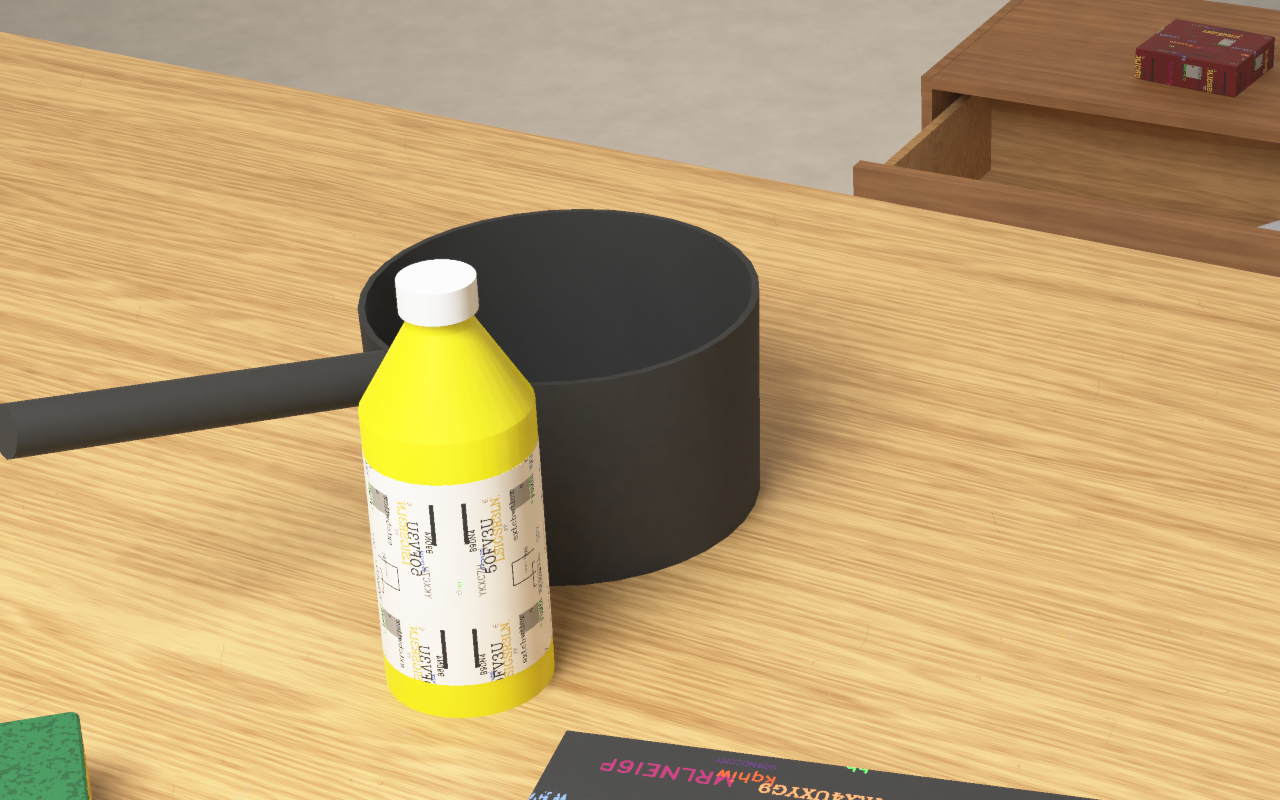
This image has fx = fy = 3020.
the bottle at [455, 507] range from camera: 1.12 m.
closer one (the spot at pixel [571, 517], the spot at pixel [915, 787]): The spot at pixel [915, 787].
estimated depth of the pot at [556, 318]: 1.37 m.
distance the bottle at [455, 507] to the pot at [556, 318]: 0.26 m.
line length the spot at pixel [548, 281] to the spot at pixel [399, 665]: 0.26 m.
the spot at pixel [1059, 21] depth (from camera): 2.47 m.
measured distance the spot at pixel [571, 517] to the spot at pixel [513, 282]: 0.17 m.
